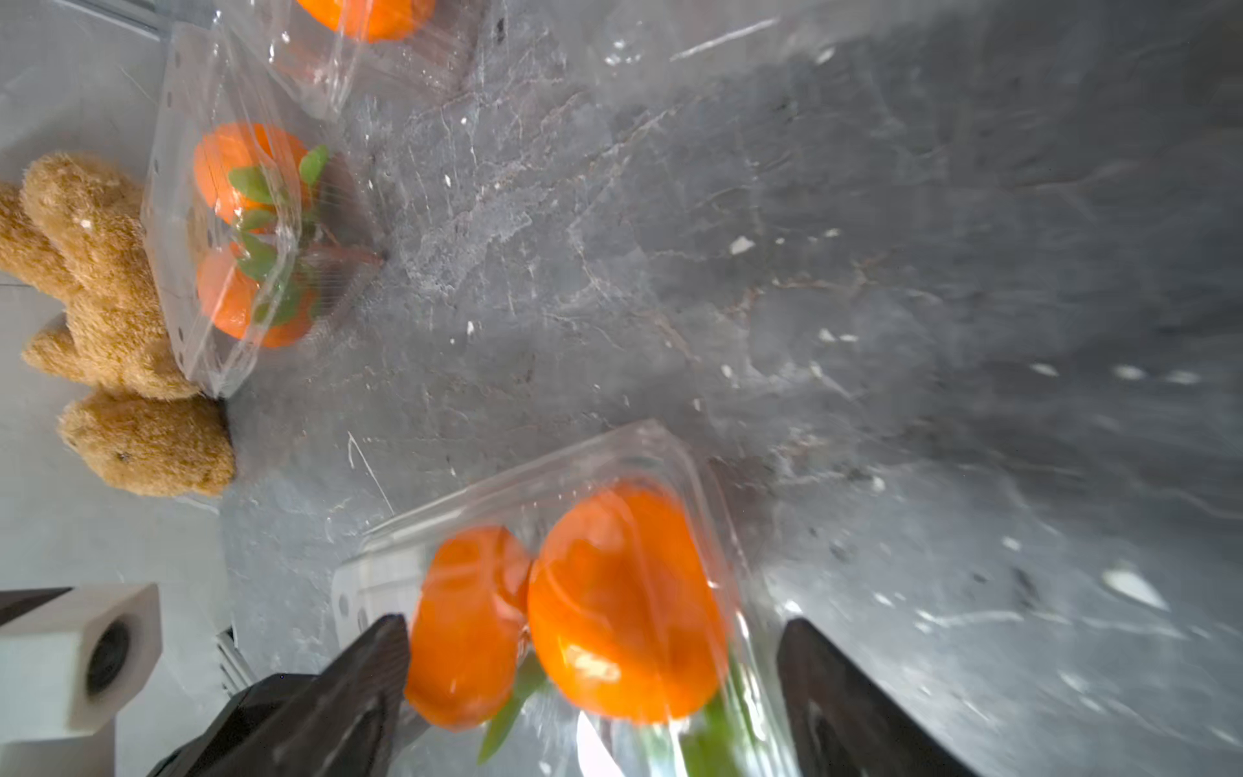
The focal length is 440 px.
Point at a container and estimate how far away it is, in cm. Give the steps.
Location: (602, 562)
Endpoints: (417, 710), (755, 583)
Span in pixels = √((755 - 417)² + (710 - 583)²) = 361 px
Physical span ≈ 11.4 cm
Distance = focal length × physical span / span in pixels = 440 × 11.4 / 361 = 13.9 cm
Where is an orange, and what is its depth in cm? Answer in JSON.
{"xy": [628, 627], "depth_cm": 11.9}
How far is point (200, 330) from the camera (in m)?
0.244
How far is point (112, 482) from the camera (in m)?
0.424
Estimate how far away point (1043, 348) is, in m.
0.104
